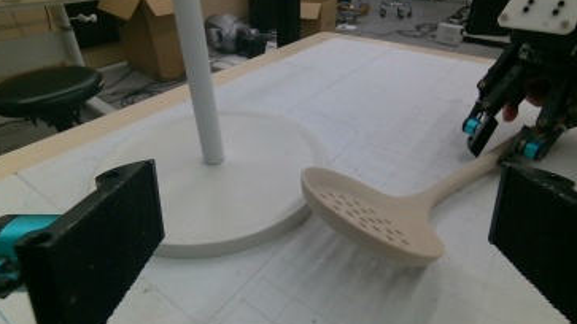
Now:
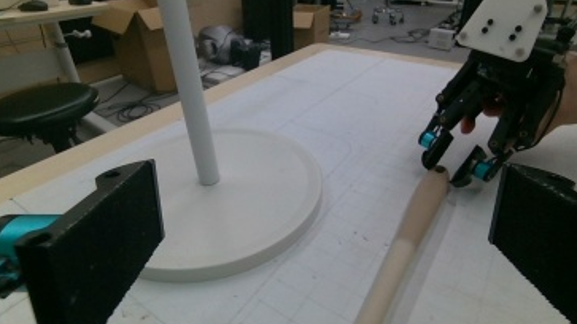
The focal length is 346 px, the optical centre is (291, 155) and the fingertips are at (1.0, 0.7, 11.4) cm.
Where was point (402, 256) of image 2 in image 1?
[407, 240]
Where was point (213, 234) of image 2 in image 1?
[217, 212]
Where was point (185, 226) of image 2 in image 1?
[188, 203]
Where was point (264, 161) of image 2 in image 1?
[270, 143]
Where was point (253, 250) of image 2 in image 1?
[257, 228]
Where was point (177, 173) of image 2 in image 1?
[180, 153]
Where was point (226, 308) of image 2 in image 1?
[228, 284]
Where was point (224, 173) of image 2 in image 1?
[229, 154]
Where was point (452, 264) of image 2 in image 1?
[457, 248]
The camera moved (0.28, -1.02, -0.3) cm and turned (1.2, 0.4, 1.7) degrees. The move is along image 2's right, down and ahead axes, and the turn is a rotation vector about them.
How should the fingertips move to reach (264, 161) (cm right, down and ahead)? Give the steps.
Same point in image 1: (270, 143)
Lens distortion: small
Without the rotation = (270, 143) rotated by (-1.2, -0.4, -1.7) degrees = (267, 151)
Parallax in y = 151 − 161 = -10 px
Pixels from centre = 151 − 155 = -4 px
Depth = (focal length × move down − pixels from centre × move ahead) / parallax = (346 × (-1.02) − (-4) × (-0.3)) / (-10) = (-352.92 − 1.2) / (-10) = -354.12 / (-10) = 35.4 cm
Right of the camera = (x − centre x) × depth / focal length = (264 − 291) × 35.4 / 346 = -2.8 cm
Down from the camera = (y − centre y) × depth / focal length = (161 − 155) × 35.4 / 346 = 0.6 cm
From the fingertips = (right, down, depth) − fingertips = (-2.8, 0.6, 35.4) − (1.0, 0.7, 11.4) = (-3.8, -0.1, 24.0) cm
Between the fingers? no
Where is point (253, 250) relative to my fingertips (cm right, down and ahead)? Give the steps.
Same point in image 1: (257, 228)
Lens distortion: small
Without the rotation = (257, 228) rotated by (-1.2, -0.4, -1.7) degrees = (257, 237)
Parallax in y = 237 − 250 = -13 px
Pixels from centre = 237 − 155 = 82 px
Depth = (focal length × move down − pixels from centre × move ahead) / parallax = (346 × (-1.02) − 82 × (-0.3)) / (-13) = (-352.92 − (-24.6)) / (-13) = -328.32 / (-13) = 25.3 cm
Right of the camera = (x − centre x) × depth / focal length = (253 − 291) × 25.3 / 346 = -2.8 cm
Down from the camera = (y − centre y) × depth / focal length = (250 − 155) × 25.3 / 346 = 6.9 cm
From the fingertips = (right, down, depth) − fingertips = (-2.8, 6.9, 25.3) − (1.0, 0.7, 11.4) = (-3.8, 6.2, 13.9) cm
Between the fingers? no
